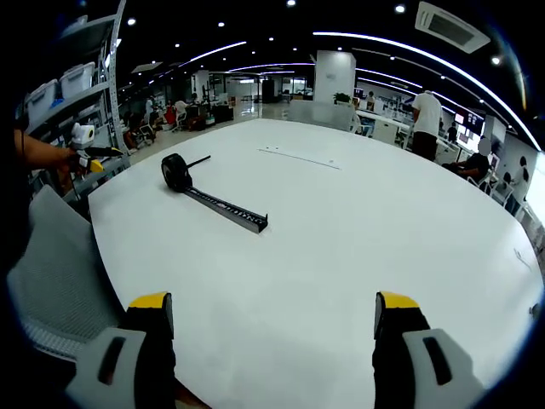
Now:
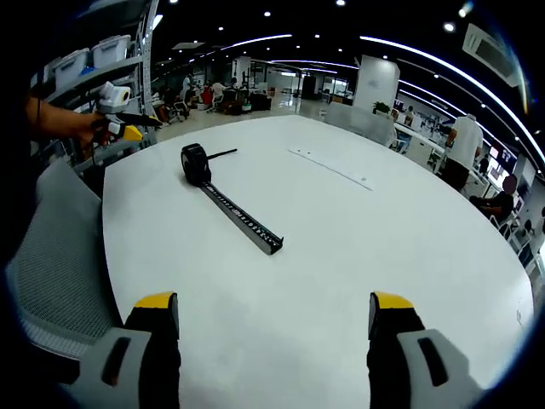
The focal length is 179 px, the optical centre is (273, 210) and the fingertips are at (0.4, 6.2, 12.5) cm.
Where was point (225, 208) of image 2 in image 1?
[210, 204]
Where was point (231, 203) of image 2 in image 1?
[214, 199]
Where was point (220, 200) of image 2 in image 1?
[205, 199]
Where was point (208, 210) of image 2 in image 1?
[194, 210]
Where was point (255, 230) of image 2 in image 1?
[241, 215]
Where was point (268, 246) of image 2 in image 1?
[255, 225]
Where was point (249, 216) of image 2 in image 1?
[233, 205]
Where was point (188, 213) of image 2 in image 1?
[177, 215]
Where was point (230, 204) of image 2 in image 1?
[214, 200]
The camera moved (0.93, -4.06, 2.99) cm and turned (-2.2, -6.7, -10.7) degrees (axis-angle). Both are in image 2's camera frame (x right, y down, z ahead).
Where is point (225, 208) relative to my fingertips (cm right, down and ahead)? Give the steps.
Match in image 1: (210, 204)
Lens distortion: small
Without the rotation = (210, 204) rotated by (2.2, 6.7, 10.7) degrees = (235, 188)
Shift in y = 188 - 208 = -20 px
Pixels from centre = 188 - 210 = -22 px
Depth = (focal length × move down - pixels from centre × move ahead) / shift = (179 × (-4.06) - (-22) × 2.99) / (-20) = (-726.74 - (-65.78)) / (-20) = -660.96 / (-20) = 33.0 cm
Right of the camera ≈ -9.1 cm
Down from the camera ≈ -0.3 cm
From the fingertips = (right, down, depth) - fingertips = (-9.1, -0.3, 33.0) - (0.4, 6.2, 12.5) = (-9.5, -6.5, 20.5) cm
Would closing now pinch that exact spot? no
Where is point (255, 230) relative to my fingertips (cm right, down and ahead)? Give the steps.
Match in image 1: (241, 215)
Lens distortion: small
Without the rotation = (241, 215) rotated by (2.2, 6.7, 10.7) degrees = (262, 204)
Shift in y = 204 - 230 = -26 px
Pixels from centre = 204 - 210 = -6 px
Depth = (focal length × move down - pixels from centre × move ahead) / shift = (179 × (-4.06) - (-6) × 2.99) / (-26) = (-726.74 - (-17.94)) / (-26) = -708.8 / (-26) = 27.3 cm
Right of the camera = (x - centre x) × depth / focal length = (255 - 273) × 27.3 / 179 = -2.7 cm
Down from the camera = (y - centre y) × depth / focal length = (230 - 210) × 27.3 / 179 = 3.1 cm
From the fingertips = (right, down, depth) - fingertips = (-2.7, 3.1, 27.3) - (0.4, 6.2, 12.5) = (-3.1, -3.1, 14.8) cm
Would closing now pinch that exact spot? no
